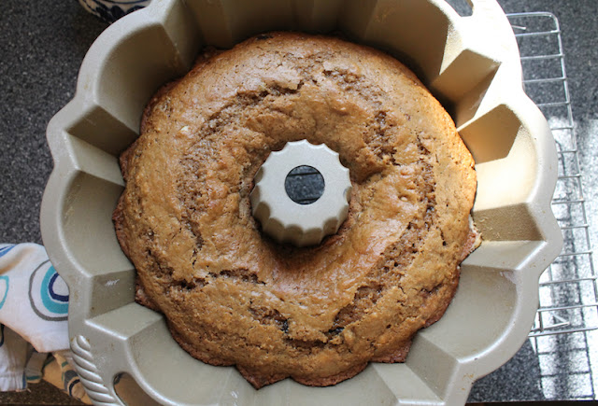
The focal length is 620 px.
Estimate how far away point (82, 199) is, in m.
0.33
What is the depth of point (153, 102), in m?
0.37
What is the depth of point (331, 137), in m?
0.36
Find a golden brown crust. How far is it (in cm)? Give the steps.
Pixel: (271, 276)
Edge pixels: (125, 189), (467, 229)
Size in pixels = √((467 - 125)² + (229 - 189)²) = 344 px
Actual size ≈ 19.5 cm
Distance from the camera = focal length · actual size / size in pixels = 620 · 19.5 / 344 = 35.1 cm
